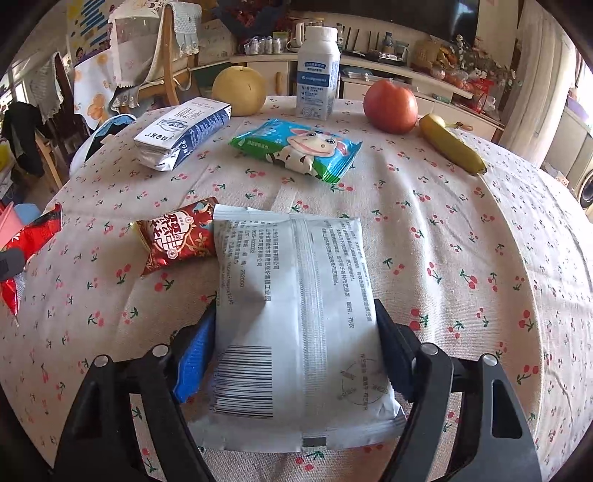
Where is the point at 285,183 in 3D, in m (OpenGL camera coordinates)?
(-0.011, 0.052, -0.186)

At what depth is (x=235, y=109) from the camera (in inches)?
10.40

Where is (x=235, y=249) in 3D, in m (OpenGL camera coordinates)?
(-0.032, -0.002, -0.113)

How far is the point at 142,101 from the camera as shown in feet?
3.434

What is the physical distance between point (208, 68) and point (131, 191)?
4.554 ft

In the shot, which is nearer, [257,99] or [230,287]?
[230,287]

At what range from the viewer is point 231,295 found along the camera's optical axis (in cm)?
9.9

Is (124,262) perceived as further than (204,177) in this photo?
No

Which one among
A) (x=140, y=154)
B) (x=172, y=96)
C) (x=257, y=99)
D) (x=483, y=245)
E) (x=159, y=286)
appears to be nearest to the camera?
(x=159, y=286)

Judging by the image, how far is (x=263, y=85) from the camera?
0.258m

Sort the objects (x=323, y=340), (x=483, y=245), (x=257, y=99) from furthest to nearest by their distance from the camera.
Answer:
(x=257, y=99), (x=483, y=245), (x=323, y=340)

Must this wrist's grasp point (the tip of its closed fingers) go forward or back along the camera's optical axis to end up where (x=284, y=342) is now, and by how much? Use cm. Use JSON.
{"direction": "back", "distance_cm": 4.4}

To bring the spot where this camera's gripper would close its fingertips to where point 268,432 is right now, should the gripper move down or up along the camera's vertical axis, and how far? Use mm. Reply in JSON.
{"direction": "down", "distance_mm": 34}

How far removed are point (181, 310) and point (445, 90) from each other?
1564mm

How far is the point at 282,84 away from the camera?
104.4 cm

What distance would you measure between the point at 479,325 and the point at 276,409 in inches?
5.30

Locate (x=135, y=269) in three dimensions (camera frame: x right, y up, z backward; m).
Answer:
(-0.116, -0.017, -0.132)

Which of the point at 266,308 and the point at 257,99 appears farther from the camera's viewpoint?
the point at 257,99

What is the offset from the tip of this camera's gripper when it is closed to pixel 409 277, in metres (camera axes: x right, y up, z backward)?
(0.069, 0.016, -0.002)

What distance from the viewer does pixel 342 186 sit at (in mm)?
185

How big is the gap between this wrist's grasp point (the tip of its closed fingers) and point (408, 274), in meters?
0.071

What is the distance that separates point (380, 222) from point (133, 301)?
182 mm

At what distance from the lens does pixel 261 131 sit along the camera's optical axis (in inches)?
8.17

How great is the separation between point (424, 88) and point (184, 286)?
4.885 feet

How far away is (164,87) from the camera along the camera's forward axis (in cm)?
87.6

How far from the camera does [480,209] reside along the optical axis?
0.574 ft

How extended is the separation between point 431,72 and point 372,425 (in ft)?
5.083
